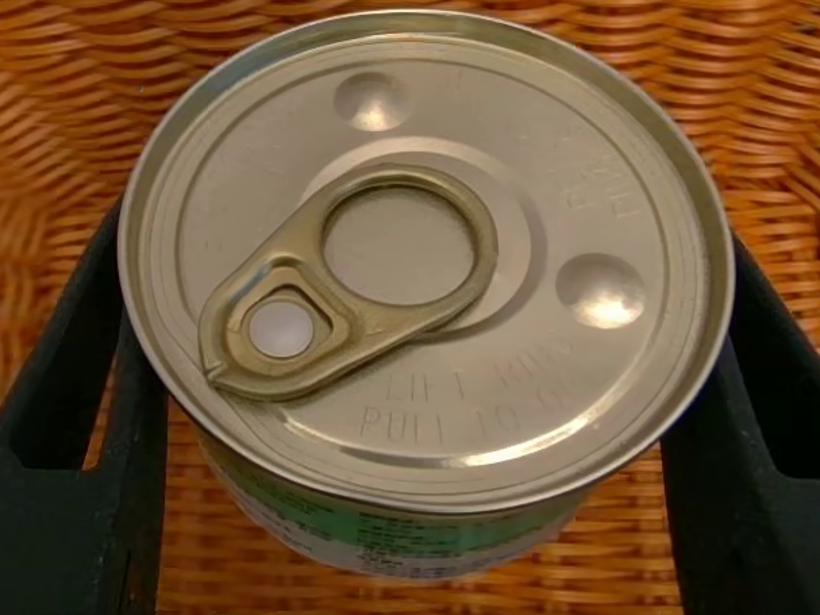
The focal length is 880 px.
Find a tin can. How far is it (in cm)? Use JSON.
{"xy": [427, 234], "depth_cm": 9.6}
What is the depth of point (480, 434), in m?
0.09
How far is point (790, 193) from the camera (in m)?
0.24
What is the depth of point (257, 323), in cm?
9.1
